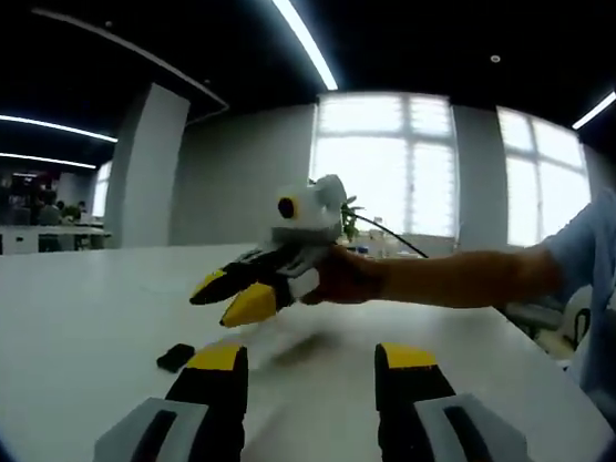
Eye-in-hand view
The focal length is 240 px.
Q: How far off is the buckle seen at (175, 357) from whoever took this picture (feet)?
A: 0.5
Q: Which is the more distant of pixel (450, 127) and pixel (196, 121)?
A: pixel (196, 121)
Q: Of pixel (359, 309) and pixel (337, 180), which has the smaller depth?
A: pixel (337, 180)
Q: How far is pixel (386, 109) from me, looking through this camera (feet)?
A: 7.5
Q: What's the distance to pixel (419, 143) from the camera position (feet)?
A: 7.1
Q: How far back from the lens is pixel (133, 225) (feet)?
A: 7.3
